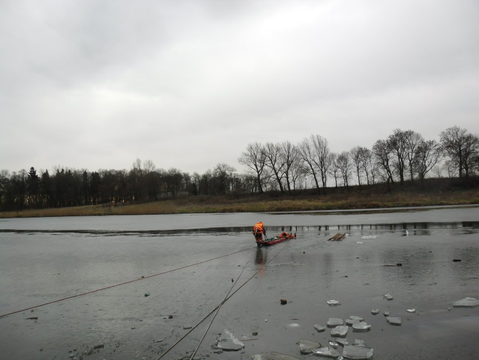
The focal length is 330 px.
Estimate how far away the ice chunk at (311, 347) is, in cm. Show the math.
Edge pixels: (299, 345), (321, 346)
Physical size ~ 30.0 cm
Apparent size = sqrt((321 - 299)**2 + (346 - 345)**2) = 22 px
Depth = focal length * physical size / apparent size = 330 * 30.0 / 22 = 450.0 cm
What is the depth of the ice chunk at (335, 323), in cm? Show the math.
Edge pixels: (326, 322), (343, 322)
Physical size ~ 27.5 cm
Apparent size = 343 - 326 = 17 px
Depth = focal length * physical size / apparent size = 330 * 27.5 / 17 = 533.8 cm
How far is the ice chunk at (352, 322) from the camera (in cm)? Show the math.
Edge pixels: (345, 321), (361, 321)
Physical size ~ 25.1 cm
Apparent size = 361 - 345 = 16 px
Depth = focal length * physical size / apparent size = 330 * 25.1 / 16 = 517.7 cm
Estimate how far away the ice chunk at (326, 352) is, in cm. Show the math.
Edge pixels: (313, 351), (339, 355)
Physical size ~ 34.6 cm
Apparent size = sqrt((339 - 313)**2 + (355 - 351)**2) = 26 px
Depth = focal length * physical size / apparent size = 330 * 34.6 / 26 = 439.2 cm
